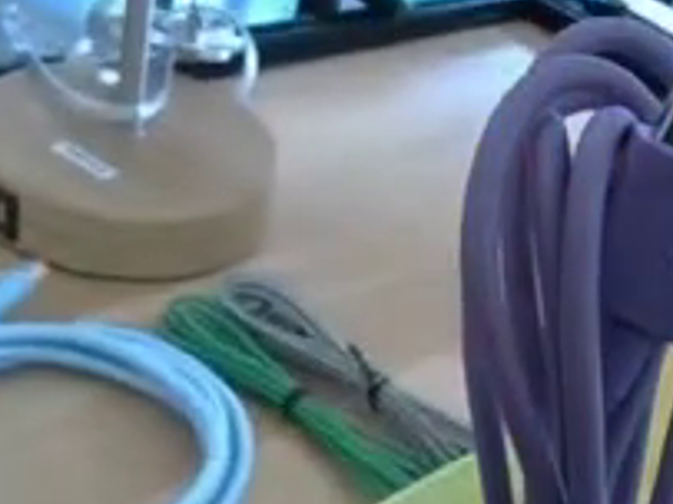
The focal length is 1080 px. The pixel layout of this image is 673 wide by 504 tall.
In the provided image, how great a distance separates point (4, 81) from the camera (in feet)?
1.737

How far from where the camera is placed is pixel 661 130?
0.101 metres

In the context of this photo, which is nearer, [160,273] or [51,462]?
[51,462]

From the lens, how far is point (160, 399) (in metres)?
0.422

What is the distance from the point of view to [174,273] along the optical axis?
486mm

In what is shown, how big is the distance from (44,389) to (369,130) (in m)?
0.290

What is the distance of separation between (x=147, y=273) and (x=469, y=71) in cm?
34.3

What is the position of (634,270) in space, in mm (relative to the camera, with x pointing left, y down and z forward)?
(-29, 2, 101)

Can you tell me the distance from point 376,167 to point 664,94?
503mm

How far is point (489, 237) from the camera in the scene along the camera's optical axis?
100 mm

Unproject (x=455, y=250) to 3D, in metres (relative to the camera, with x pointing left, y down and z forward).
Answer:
(-0.063, 0.000, 0.559)

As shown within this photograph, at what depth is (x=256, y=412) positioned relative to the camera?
429mm

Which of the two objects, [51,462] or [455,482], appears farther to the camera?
[51,462]

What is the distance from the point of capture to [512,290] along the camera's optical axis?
100mm

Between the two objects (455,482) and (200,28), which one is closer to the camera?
(455,482)

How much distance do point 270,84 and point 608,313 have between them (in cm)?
57.5

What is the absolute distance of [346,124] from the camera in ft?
2.121
